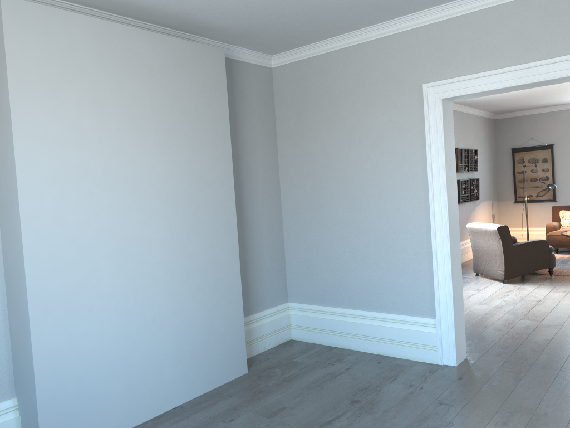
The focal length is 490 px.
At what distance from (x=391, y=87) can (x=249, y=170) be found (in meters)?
1.44

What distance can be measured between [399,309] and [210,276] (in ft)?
5.27

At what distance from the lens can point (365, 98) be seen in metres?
4.18

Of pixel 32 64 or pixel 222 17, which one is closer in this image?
pixel 32 64

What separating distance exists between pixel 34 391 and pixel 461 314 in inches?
120

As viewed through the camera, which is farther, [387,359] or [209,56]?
[387,359]

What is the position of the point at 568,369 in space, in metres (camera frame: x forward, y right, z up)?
(3.64, 2.09, -1.17)

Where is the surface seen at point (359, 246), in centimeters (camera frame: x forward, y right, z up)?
(433, 65, -31)

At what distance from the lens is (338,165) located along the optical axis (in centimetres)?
440

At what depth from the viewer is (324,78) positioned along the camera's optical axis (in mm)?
4429

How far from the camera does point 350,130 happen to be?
4.30m

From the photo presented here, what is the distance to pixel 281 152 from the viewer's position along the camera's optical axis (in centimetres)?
480

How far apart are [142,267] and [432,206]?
2.20 meters

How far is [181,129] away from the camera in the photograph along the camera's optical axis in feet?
11.7

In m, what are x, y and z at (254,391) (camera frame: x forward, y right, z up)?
(3.63, -0.23, -1.33)

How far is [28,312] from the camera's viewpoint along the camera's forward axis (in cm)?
271

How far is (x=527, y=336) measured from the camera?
174 inches

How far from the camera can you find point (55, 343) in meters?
2.81

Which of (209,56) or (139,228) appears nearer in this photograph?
(139,228)

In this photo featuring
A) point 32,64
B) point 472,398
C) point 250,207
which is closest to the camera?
point 32,64

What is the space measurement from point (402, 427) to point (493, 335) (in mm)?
2016

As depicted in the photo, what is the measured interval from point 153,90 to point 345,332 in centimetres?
263

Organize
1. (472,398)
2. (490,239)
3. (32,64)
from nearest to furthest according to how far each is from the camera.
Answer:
(32,64) < (472,398) < (490,239)
